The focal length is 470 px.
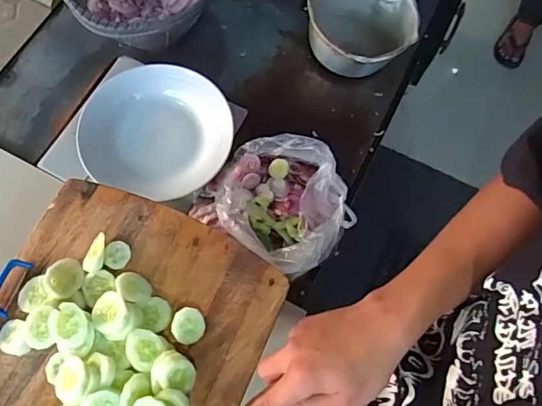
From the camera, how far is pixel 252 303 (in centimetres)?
49.5

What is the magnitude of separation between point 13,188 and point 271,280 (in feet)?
1.368

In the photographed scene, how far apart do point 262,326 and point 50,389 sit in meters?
0.217

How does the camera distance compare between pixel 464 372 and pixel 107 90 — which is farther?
pixel 107 90

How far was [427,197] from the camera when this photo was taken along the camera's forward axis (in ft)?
5.193

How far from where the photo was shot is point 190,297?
19.51 inches

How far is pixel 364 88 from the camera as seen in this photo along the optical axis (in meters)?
0.785

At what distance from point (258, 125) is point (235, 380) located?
1.312 feet

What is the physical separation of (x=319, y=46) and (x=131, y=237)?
0.425m

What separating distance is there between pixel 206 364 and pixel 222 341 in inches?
1.08

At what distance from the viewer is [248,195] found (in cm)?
65.6

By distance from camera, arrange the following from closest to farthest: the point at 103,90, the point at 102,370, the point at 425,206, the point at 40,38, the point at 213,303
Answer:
the point at 102,370 < the point at 213,303 < the point at 103,90 < the point at 40,38 < the point at 425,206

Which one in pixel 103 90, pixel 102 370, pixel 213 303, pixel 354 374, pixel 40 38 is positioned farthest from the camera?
pixel 40 38

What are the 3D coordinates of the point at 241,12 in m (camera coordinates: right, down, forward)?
(-0.053, -0.335, 0.822)

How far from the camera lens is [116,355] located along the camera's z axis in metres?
0.461

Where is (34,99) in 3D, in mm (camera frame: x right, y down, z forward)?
(-381, -167, 734)

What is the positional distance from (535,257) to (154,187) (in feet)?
1.606

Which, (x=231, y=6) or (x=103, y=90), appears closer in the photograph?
(x=103, y=90)

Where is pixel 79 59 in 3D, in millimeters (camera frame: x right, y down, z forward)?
(-316, -238, 757)

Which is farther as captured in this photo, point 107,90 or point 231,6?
point 231,6

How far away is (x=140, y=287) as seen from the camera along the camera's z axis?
48.4 centimetres

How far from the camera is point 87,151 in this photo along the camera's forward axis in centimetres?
66.8

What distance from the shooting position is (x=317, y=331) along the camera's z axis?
40.5 centimetres
